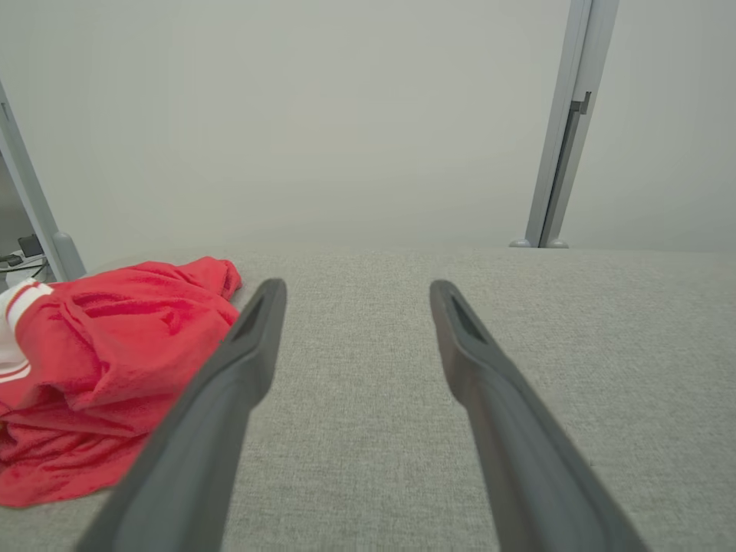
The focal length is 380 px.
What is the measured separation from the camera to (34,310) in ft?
0.62

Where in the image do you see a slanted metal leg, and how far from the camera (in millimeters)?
(9,145), 701 millimeters

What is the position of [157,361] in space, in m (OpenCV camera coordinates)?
(-0.105, 0.043, 0.188)

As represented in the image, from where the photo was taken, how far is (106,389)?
0.17 meters

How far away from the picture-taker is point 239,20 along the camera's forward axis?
21.98 inches

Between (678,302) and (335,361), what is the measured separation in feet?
0.95

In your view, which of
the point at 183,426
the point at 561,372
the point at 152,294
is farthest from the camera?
the point at 152,294

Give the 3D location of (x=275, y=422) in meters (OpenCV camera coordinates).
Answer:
(-0.054, 0.086, 0.222)

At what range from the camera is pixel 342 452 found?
20.4cm

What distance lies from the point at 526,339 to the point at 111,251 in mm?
867

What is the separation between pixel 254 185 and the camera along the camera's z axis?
698 millimetres

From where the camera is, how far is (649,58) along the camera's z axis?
0.54 meters

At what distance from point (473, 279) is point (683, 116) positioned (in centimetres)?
52.8

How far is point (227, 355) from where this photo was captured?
77mm

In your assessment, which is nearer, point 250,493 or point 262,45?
point 250,493

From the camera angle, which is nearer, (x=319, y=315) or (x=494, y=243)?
(x=319, y=315)

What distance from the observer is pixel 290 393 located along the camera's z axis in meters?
0.24

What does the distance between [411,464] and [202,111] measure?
65.7cm
